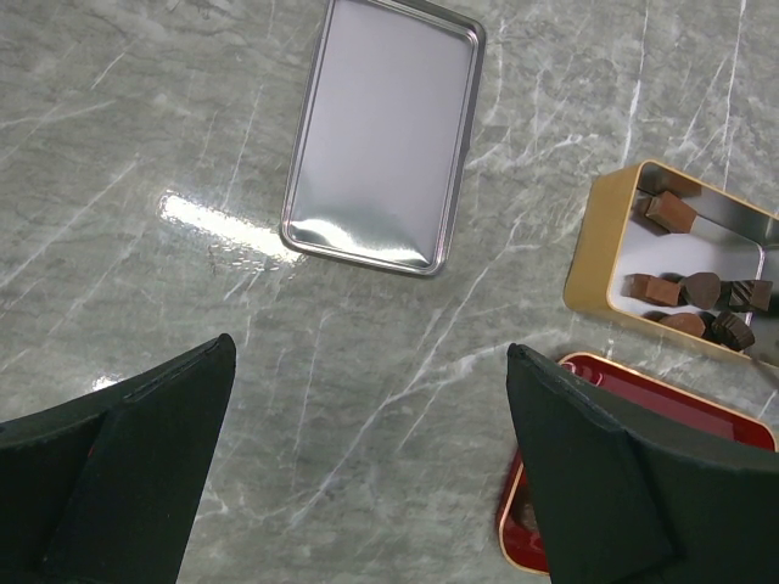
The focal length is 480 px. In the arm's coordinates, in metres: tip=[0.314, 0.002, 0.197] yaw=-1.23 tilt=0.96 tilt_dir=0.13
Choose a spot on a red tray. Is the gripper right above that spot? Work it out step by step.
Red tray: pixel (520, 544)
Going straight down, the gripper lands at: (305, 332)
Offset right in the image ~ 0.164 m
Offset up in the image ~ -0.162 m
Image right, in the arm's axes = (cos(yaw), sin(yaw)) = (cos(-1.23), sin(-1.23)) = (0.334, -0.942)
Image up, in the arm's axes = (-sin(yaw), cos(yaw)) = (0.942, 0.334)
Move = offset right * image right + offset up * image up = 0.164 * (0.334, -0.942) + (-0.162) * (0.942, 0.334) = (-0.098, -0.209) m
Goal = tip + move = (0.314, 0.002) + (-0.098, -0.209) = (0.216, -0.207) m
Distance to move = sqrt((-0.098)**2 + (-0.209)**2) = 0.231 m
Lined up (within 0.02 m)? 0.231 >= 0.02, so no
